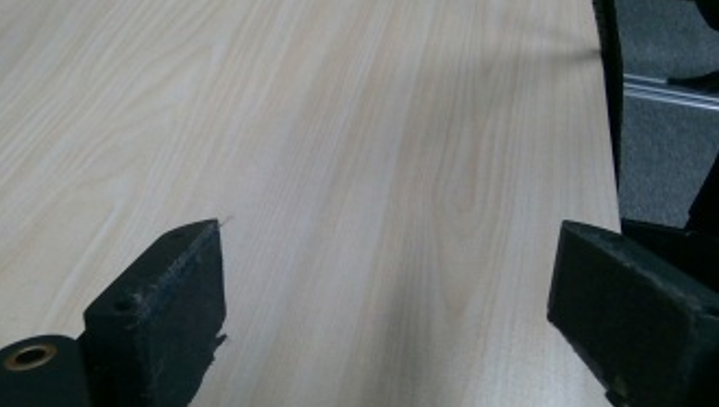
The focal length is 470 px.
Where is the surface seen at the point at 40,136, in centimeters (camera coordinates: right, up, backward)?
(-16.9, 3.6, -24.5)

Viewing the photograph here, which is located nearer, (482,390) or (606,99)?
(482,390)

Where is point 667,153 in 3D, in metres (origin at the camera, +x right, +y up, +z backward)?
(0.760, 0.123, -1.185)

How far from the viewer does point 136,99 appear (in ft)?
0.866

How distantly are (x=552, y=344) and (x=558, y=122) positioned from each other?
0.128m

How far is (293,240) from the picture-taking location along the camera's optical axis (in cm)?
20.8

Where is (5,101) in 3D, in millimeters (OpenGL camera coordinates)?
(-200, 58, -261)

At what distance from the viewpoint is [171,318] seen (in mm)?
74

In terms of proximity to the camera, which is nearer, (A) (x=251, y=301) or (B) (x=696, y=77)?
(A) (x=251, y=301)

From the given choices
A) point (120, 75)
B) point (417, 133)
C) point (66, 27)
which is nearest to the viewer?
point (417, 133)

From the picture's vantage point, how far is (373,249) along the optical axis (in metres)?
0.206

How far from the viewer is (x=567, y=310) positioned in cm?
9.5

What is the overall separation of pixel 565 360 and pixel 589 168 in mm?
103

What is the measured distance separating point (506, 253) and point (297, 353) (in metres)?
0.099

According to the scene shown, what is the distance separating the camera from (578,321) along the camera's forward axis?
0.299 feet

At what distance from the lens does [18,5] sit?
32.0 centimetres

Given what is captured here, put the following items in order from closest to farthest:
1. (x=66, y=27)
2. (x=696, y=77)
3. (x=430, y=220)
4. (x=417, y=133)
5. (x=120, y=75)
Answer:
(x=430, y=220) < (x=417, y=133) < (x=120, y=75) < (x=66, y=27) < (x=696, y=77)

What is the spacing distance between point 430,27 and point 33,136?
24.0 centimetres

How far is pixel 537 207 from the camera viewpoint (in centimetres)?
22.2

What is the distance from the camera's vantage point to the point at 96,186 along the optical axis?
8.87 inches

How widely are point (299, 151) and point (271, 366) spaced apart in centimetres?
11.1

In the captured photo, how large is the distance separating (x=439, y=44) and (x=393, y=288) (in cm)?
17.3

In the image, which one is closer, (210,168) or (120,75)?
(210,168)
